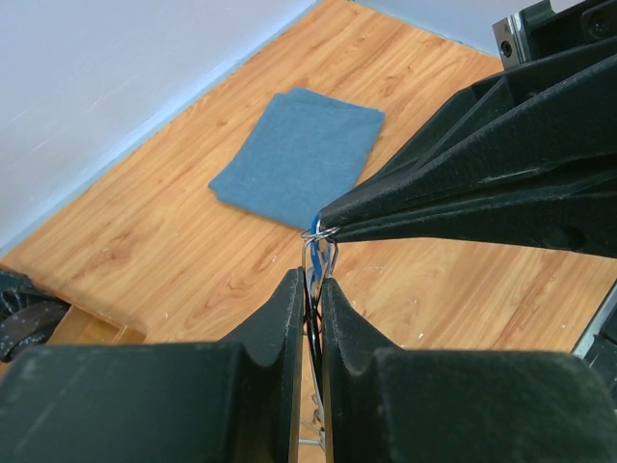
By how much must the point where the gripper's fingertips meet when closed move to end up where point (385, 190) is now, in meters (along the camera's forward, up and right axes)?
(-0.026, 0.033, 0.024)

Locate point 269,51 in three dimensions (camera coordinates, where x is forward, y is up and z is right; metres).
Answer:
(0.747, 0.365, -0.090)

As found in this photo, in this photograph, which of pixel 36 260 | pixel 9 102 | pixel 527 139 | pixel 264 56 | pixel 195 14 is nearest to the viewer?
pixel 527 139

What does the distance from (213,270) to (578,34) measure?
48.7 centimetres

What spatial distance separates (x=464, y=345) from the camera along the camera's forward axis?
442 millimetres

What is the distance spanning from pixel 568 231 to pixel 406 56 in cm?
68.3

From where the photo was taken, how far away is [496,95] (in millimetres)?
125

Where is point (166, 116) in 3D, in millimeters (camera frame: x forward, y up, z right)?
(698, 221, -276)

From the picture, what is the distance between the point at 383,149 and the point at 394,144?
0.021 meters

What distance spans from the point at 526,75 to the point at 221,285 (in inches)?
18.35

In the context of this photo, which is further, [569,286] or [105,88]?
[105,88]

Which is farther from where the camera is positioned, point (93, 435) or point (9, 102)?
point (9, 102)

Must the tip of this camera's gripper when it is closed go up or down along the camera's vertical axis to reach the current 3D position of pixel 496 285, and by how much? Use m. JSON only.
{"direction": "down", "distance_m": 0.044}

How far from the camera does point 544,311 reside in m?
0.448

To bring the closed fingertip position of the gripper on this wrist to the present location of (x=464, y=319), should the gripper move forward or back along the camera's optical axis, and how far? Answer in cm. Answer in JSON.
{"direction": "forward", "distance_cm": 30.7}

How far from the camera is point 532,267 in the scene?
1.558ft

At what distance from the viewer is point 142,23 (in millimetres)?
590

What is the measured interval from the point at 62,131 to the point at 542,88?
0.682 metres

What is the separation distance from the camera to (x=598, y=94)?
78mm

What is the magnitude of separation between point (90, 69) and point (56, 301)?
0.352 meters

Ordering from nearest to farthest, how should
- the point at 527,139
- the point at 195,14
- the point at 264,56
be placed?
the point at 527,139, the point at 195,14, the point at 264,56

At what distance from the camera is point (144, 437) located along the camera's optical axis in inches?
1.15

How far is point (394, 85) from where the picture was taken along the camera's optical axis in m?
0.657

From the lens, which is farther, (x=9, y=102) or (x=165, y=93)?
(x=165, y=93)

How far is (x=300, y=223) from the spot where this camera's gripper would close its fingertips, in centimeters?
38.6

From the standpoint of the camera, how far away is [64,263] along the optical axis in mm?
574

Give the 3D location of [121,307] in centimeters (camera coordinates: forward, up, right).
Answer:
(52.7, -10.2, -27.1)
